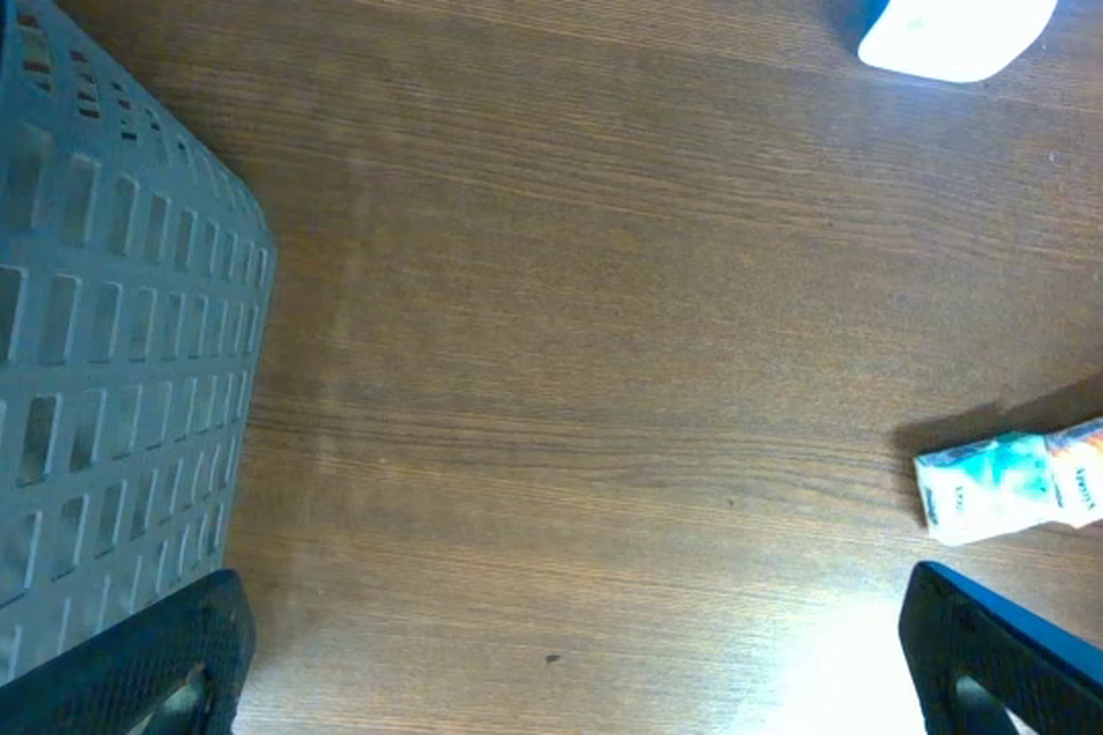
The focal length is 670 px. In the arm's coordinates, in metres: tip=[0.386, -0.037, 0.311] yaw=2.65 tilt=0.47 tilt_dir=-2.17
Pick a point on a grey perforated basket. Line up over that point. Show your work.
Grey perforated basket: at (105, 254)
Spot straight below the gripper: (555, 428)
Gap right in the picture ≈ -0.150 m
Gap up in the picture ≈ 0.073 m
Picture right, in the arm's axes = (cos(yaw), sin(yaw)) = (cos(2.65), sin(2.65)) = (-0.882, 0.472)
Picture up, in the arm's axes = (-sin(yaw), cos(yaw)) = (-0.472, -0.882)
Move = gap right * picture right + gap up * picture up = -0.150 * (-0.882, 0.472) + 0.073 * (-0.472, -0.882) = (0.098, -0.135) m
Goal = tip + move = (0.386, -0.037) + (0.098, -0.135) = (0.484, -0.172) m
Distance to move = sqrt(0.098^2 + (-0.135)^2) = 0.167 m
Already lined up (within 0.02 m)? 0.167 >= 0.02, so no
